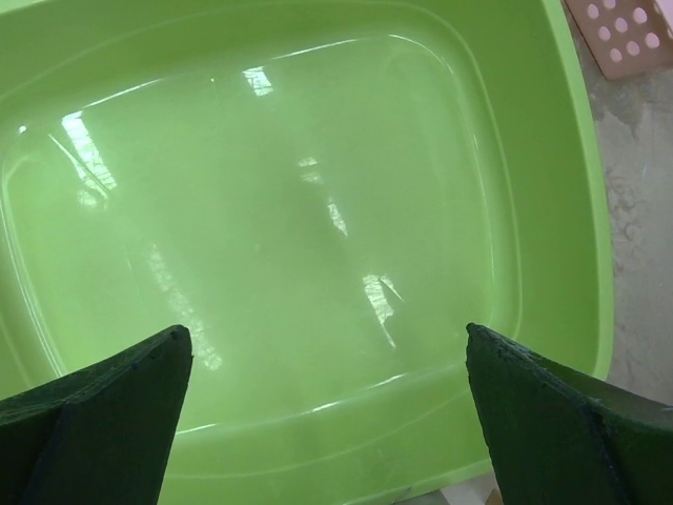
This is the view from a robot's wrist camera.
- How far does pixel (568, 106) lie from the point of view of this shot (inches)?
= 8.8
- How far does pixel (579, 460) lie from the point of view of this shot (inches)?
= 3.2
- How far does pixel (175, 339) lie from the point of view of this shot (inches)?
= 5.1
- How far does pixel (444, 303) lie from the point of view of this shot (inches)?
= 12.2
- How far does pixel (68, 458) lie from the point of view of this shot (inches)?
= 3.1
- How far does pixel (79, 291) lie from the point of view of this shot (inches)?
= 11.4
